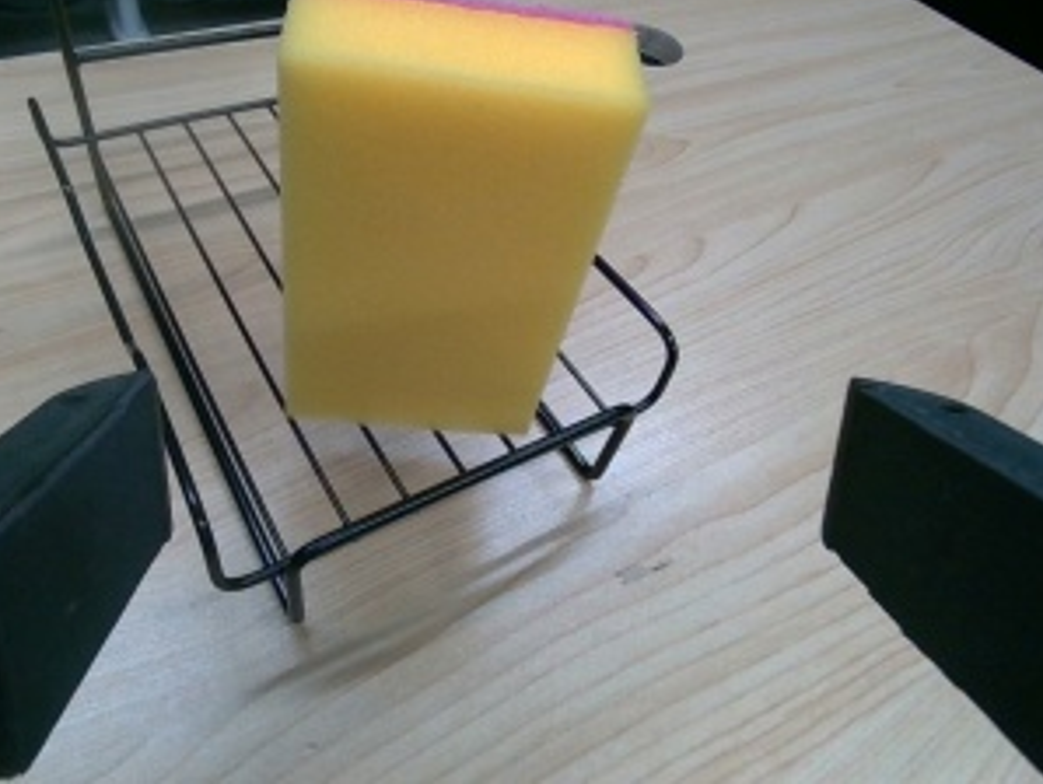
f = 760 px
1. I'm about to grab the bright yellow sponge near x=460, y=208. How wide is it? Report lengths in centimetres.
~6.6 cm
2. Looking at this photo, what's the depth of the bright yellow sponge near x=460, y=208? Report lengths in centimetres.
~15.6 cm
